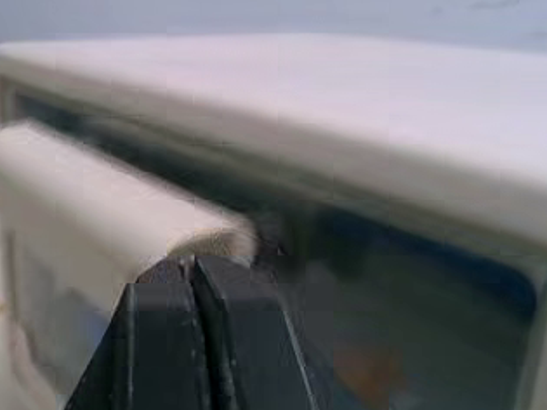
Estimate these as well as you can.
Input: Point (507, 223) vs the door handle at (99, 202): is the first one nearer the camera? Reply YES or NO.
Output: YES
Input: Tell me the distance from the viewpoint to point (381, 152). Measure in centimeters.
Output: 15.1 cm
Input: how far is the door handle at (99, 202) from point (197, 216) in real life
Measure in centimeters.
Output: 2.6 cm
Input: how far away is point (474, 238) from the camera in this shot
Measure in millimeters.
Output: 143 mm
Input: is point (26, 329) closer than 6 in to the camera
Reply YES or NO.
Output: NO
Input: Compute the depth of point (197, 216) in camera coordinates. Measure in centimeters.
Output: 15.1 cm
